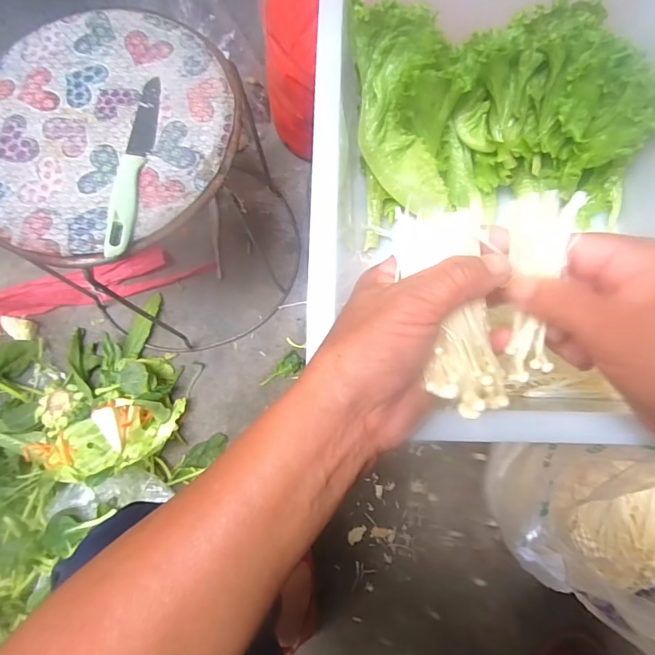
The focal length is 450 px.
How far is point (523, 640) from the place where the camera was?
59.7 cm

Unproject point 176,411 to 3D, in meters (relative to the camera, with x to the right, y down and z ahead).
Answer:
(-0.238, 0.133, 0.709)

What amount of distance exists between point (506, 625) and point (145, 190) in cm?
71.7

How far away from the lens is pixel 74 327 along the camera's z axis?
0.802 m

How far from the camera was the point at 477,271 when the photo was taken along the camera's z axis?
8.20 inches

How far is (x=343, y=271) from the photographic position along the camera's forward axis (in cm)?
30.3

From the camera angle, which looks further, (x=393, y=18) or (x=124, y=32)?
(x=124, y=32)

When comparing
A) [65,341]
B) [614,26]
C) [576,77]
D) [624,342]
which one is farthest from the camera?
[65,341]

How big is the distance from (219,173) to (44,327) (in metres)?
0.552

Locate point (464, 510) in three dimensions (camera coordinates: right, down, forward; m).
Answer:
(0.230, 0.307, 0.755)

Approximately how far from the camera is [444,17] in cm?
39.1

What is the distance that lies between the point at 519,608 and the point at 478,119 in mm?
616

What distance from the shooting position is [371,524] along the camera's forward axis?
0.669 meters

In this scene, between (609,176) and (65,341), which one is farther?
(65,341)

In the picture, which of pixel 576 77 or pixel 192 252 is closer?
pixel 576 77

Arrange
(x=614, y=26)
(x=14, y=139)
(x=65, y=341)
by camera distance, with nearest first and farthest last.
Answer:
1. (x=614, y=26)
2. (x=14, y=139)
3. (x=65, y=341)

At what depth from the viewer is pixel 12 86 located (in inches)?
20.23

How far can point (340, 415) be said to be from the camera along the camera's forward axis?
0.694 ft

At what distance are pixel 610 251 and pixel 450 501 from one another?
2.176 feet

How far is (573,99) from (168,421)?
655 mm

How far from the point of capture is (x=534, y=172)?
377mm

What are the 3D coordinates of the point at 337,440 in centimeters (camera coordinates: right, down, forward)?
(0.5, 5.4, 21.3)

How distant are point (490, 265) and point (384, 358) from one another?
0.222 ft
